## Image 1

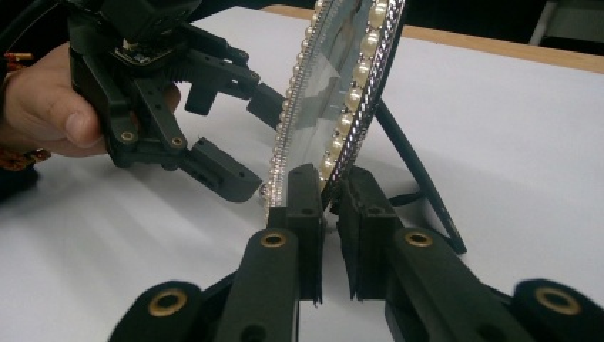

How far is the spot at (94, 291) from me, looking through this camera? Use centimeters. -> approximately 18.5 cm
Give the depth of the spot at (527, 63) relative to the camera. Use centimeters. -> approximately 35.1 cm
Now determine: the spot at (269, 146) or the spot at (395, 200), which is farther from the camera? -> the spot at (269, 146)
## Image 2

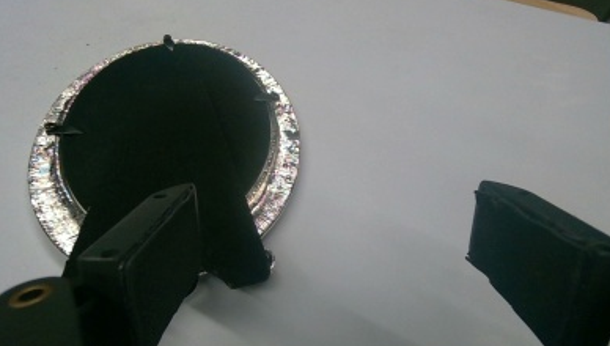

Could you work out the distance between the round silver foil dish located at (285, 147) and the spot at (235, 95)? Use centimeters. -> approximately 4.9 cm
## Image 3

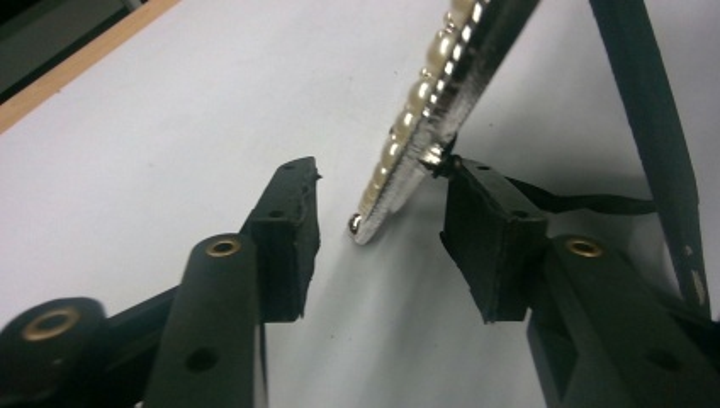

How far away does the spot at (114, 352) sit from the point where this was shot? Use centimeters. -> approximately 6.5 cm
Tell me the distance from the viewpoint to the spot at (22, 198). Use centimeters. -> approximately 22.9 cm
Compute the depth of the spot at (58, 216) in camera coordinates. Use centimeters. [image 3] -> approximately 21.2 cm
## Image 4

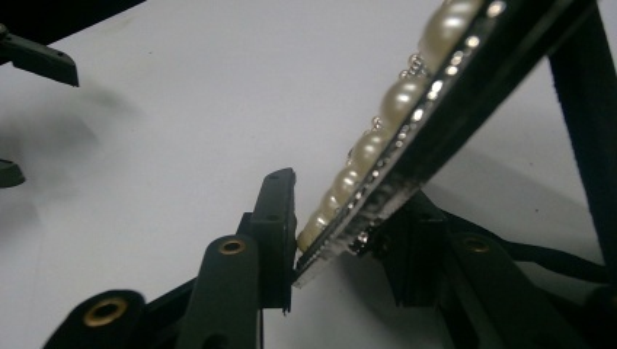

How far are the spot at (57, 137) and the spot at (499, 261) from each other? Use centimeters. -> approximately 29.1 cm
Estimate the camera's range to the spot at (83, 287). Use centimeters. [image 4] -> approximately 15.4 cm
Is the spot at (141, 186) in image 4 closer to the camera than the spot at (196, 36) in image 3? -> yes
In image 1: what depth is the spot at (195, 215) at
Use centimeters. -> approximately 22.2 cm
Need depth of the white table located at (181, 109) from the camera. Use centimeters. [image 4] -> approximately 23.5 cm
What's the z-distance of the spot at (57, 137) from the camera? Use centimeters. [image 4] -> approximately 23.7 cm
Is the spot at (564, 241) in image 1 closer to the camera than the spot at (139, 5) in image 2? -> yes
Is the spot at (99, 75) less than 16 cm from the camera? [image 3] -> no
